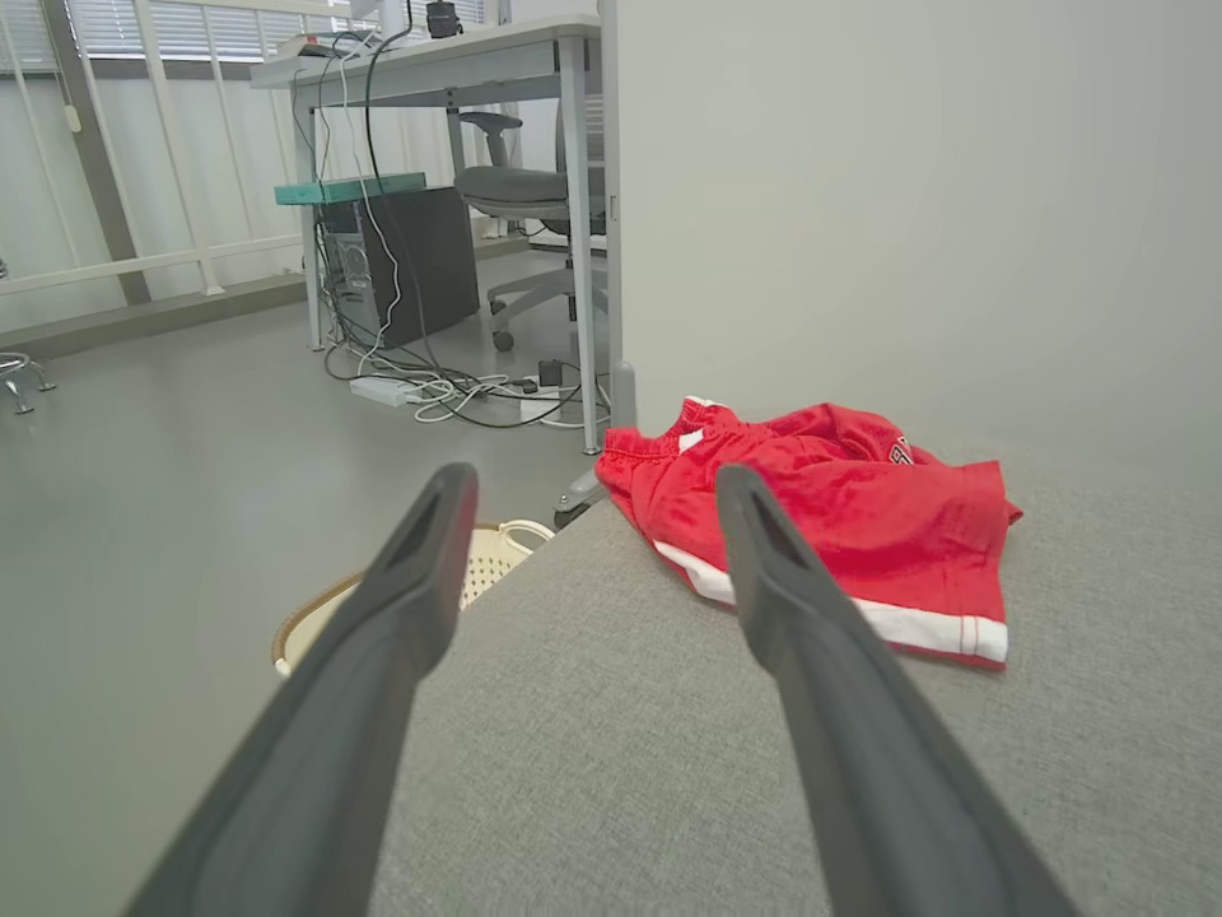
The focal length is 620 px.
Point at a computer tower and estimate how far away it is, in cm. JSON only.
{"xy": [420, 218], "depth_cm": 188.3}
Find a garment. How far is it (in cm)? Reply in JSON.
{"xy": [901, 517], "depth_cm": 32.7}
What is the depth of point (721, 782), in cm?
23.8
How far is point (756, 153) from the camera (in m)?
0.80
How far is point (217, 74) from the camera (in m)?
2.14
